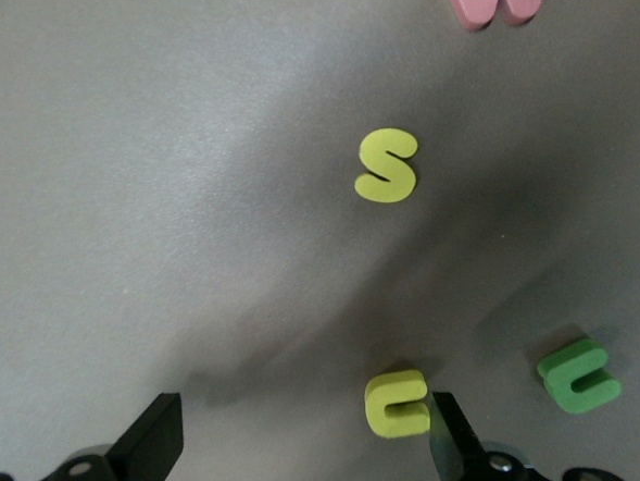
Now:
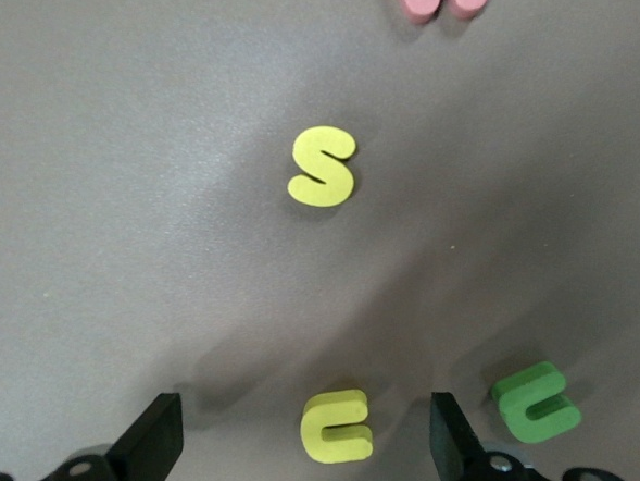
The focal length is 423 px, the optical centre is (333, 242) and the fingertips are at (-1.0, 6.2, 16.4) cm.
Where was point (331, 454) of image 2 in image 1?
[393, 429]
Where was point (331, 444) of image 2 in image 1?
[393, 420]
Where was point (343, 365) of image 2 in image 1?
[401, 347]
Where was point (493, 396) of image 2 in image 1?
[542, 371]
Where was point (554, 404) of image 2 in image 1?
[597, 377]
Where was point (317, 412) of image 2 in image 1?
[380, 392]
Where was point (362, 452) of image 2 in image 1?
[421, 426]
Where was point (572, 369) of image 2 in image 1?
[614, 344]
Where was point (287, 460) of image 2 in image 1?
[352, 437]
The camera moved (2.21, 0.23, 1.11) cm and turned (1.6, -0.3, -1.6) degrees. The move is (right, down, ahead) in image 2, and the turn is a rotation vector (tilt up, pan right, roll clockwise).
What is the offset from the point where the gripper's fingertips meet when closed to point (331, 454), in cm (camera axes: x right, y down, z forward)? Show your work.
In image 1: (393, 429)
Lens distortion: small
With the camera's turn undone = (393, 429) rotated by (-1.6, 0.3, 1.6) degrees = (391, 445)
Shift in x = 391 - 331 = 60 px
Pixels from centre = 391 - 333 = 58 px
Depth = (focal length * move right - pixels from centre * move ahead) / shift = (423 * 2.21 - 58 * 1.11) / 60 = (934.83 - 64.38) / 60 = 870.45 / 60 = 14.5 cm
Right of the camera = (x - centre x) * depth / focal length = (331 - 333) * 14.5 / 423 = -0.1 cm
Down from the camera = (y - centre y) * depth / focal length = (454 - 242) * 14.5 / 423 = 7.3 cm
From the fingertips = (right, down, depth) - fingertips = (-0.1, 7.3, 14.5) - (-1.0, 6.2, 16.4) = (0.9, 1.1, -1.9) cm
Between the fingers? yes
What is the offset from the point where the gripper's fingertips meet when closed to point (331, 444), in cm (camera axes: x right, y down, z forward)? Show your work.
In image 1: (393, 420)
Lens distortion: small
With the camera's turn undone = (393, 420) rotated by (-1.6, 0.3, 1.6) degrees = (391, 436)
Shift in x = 391 - 331 = 60 px
Pixels from centre = 391 - 333 = 58 px
Depth = (focal length * move right - pixels from centre * move ahead) / shift = (423 * 2.21 - 58 * 1.11) / 60 = (934.83 - 64.38) / 60 = 870.45 / 60 = 14.5 cm
Right of the camera = (x - centre x) * depth / focal length = (331 - 333) * 14.5 / 423 = -0.1 cm
Down from the camera = (y - centre y) * depth / focal length = (444 - 242) * 14.5 / 423 = 6.9 cm
From the fingertips = (right, down, depth) - fingertips = (-0.1, 6.9, 14.5) - (-1.0, 6.2, 16.4) = (0.9, 0.7, -1.9) cm
Between the fingers? yes
